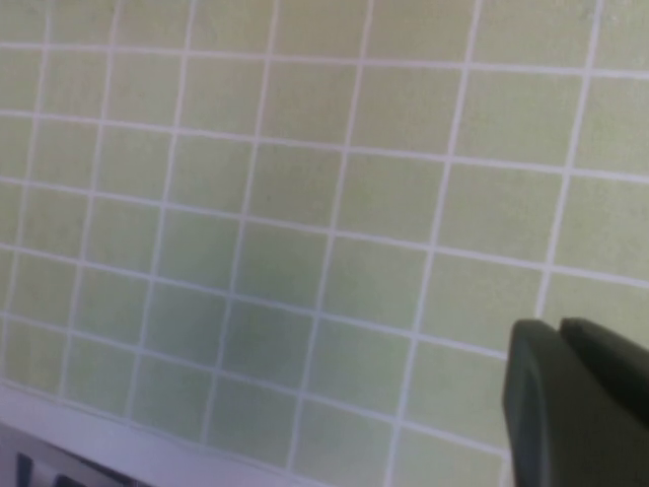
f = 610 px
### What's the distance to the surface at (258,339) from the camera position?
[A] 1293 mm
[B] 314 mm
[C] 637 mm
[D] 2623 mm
B

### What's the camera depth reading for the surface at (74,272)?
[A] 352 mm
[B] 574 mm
A

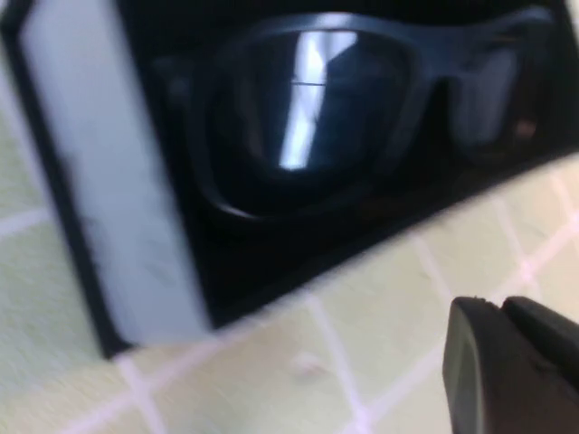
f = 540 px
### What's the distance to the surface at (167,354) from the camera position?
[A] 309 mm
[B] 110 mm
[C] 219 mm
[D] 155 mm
B

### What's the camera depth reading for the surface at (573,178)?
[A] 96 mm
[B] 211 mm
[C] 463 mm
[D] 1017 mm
B

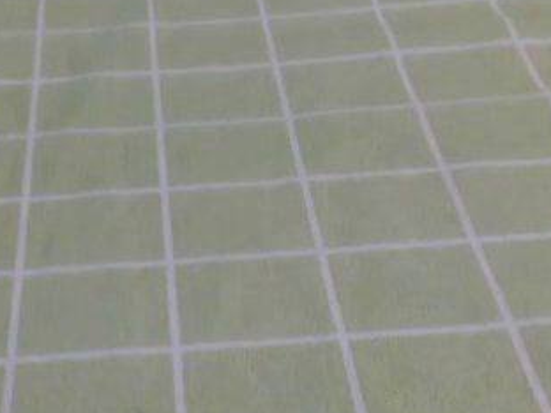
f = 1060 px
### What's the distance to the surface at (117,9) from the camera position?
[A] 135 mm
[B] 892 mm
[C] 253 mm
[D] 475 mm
D

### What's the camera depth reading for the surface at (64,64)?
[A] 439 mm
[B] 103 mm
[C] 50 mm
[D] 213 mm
A

